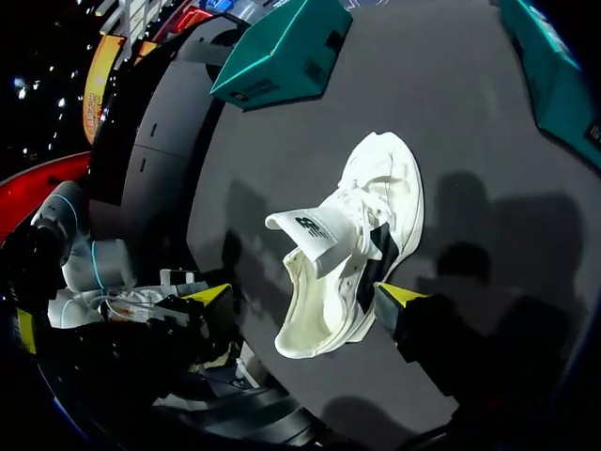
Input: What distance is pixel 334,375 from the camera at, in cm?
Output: 25.7 cm
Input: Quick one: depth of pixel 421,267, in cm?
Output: 20.9 cm
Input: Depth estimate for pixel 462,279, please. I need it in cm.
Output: 17.0 cm
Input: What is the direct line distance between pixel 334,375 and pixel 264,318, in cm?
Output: 20.2 cm
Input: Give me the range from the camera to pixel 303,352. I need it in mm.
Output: 175 mm
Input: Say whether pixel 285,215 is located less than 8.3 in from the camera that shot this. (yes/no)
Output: yes
